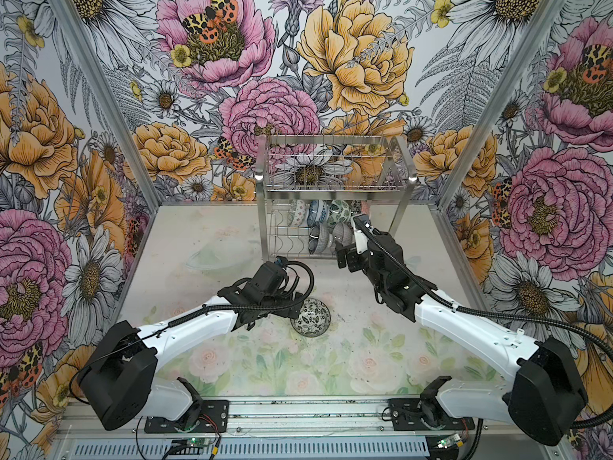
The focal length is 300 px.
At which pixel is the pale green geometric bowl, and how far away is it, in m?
(298, 206), 1.039 m
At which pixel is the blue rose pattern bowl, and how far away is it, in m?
(313, 207), 1.140 m
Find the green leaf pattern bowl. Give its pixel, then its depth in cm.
(341, 211), 104.5 cm
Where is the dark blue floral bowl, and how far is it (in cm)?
(313, 231), 106.1 cm
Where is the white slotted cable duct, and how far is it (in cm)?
(78, 449), 71.0 cm
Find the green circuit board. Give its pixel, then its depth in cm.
(193, 441), 71.5 cm
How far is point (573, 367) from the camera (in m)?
0.43
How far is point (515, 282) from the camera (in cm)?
89.2
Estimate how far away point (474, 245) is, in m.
1.09
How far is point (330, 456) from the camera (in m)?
0.71
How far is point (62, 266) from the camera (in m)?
0.75
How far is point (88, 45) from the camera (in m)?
0.80
